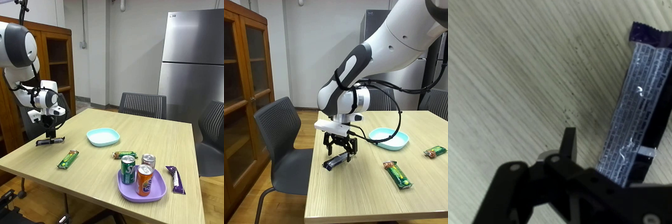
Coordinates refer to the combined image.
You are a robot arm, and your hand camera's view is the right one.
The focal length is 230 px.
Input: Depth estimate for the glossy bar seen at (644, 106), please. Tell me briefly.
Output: In this image, the depth of the glossy bar seen at (644, 106) is roughly 6 in.
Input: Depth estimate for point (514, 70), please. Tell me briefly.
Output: In this image, the depth of point (514, 70) is roughly 6 in.
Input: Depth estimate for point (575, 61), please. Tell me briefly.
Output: In this image, the depth of point (575, 61) is roughly 6 in.
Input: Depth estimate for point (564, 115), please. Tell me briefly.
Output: In this image, the depth of point (564, 115) is roughly 7 in.
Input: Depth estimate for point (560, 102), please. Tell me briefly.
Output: In this image, the depth of point (560, 102) is roughly 7 in.
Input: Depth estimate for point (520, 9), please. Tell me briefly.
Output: In this image, the depth of point (520, 9) is roughly 6 in.
